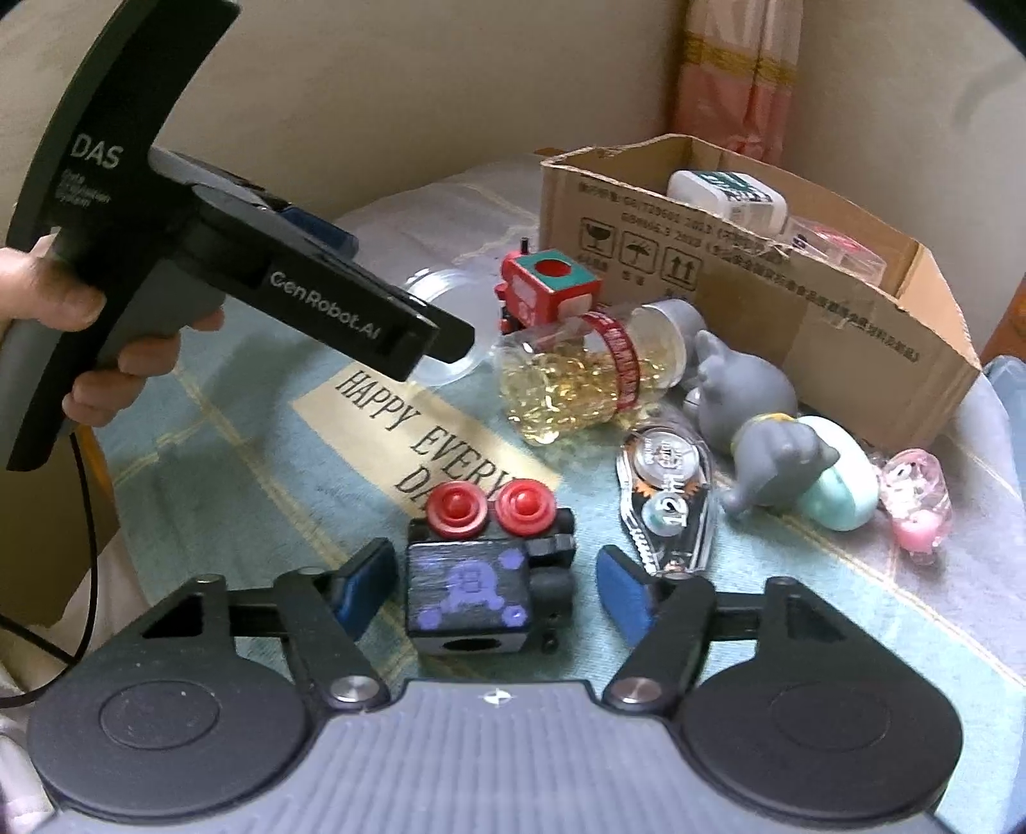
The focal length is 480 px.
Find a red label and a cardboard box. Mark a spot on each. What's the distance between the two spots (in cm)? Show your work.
Red label: pixel (614, 334), depth ≈ 17.8 cm
Cardboard box: pixel (885, 360), depth ≈ 16.6 cm
Gap across the image ≈ 13.5 cm
Depth gap = 17.8 - 16.6 = 1.2 cm
Straight-line distance = √(gap across the image² + depth gap²) = √(13.5² + 1.2²) = 13.6 cm
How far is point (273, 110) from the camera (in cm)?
28.6
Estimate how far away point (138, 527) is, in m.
0.158
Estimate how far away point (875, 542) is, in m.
0.166
